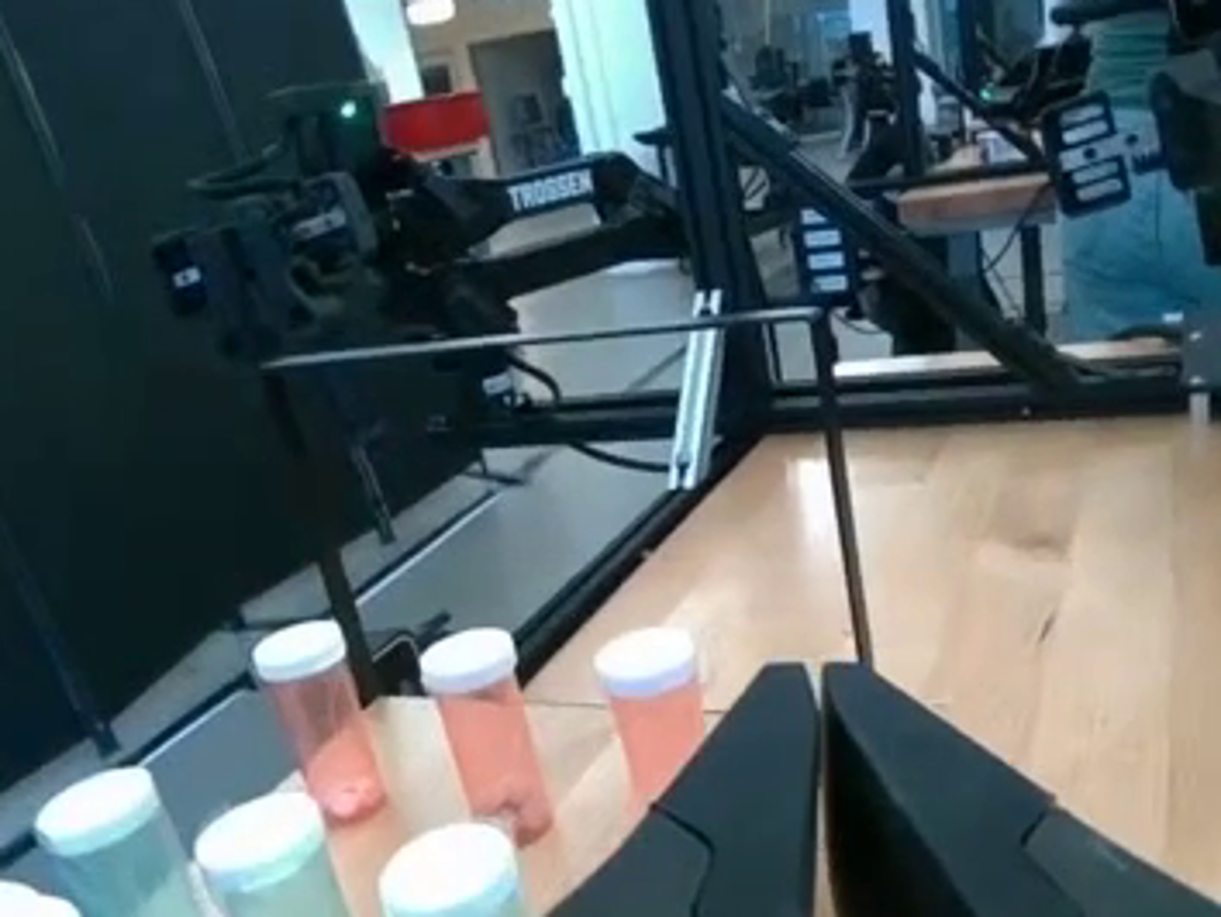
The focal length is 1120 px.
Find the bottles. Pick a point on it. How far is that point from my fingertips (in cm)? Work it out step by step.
Where the fingertips would meet: pixel (843, 721), depth ≈ 10.9 cm
Bottles: pixel (457, 739), depth ≈ 32.7 cm
Ahead = object depth − fingertip depth = 32.7 − 10.9 = 21.8 cm
Right of the fingertips ≈ -9.2 cm
Down from the fingertips ≈ 4.3 cm
Distance = √(ahead² + right² + down²) = √(21.8² + (-9.2)² + 4.3²) = 24.0 cm
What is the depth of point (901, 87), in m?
2.27
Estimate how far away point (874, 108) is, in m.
2.34
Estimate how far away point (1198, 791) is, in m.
0.36
